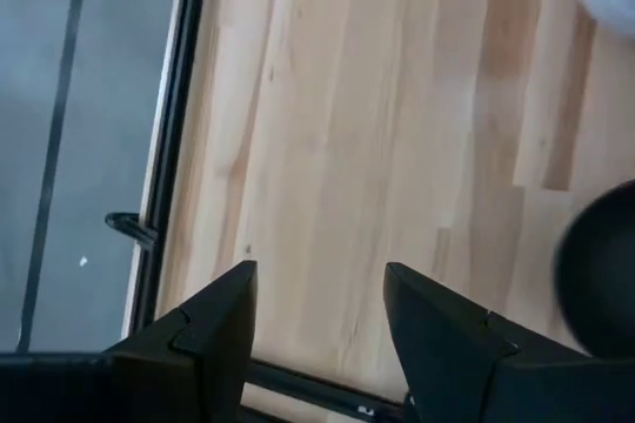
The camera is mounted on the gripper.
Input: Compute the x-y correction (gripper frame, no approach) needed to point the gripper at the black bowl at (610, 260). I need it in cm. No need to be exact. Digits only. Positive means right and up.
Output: 24, -8
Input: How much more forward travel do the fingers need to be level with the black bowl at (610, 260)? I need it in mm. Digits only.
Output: 168
